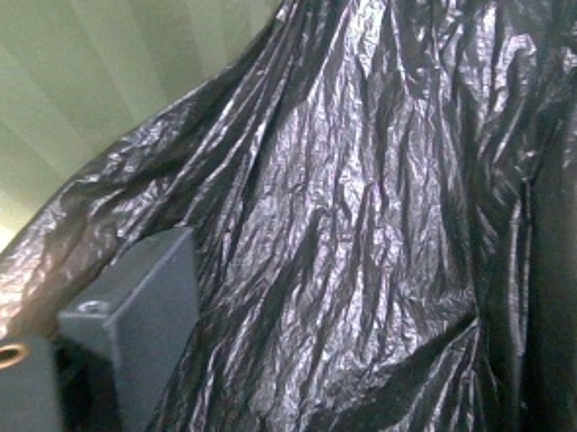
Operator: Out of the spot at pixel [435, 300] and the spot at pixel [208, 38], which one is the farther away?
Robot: The spot at pixel [208, 38].
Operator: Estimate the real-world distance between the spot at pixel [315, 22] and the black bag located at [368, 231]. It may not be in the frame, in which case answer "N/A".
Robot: Around 3.0 in.
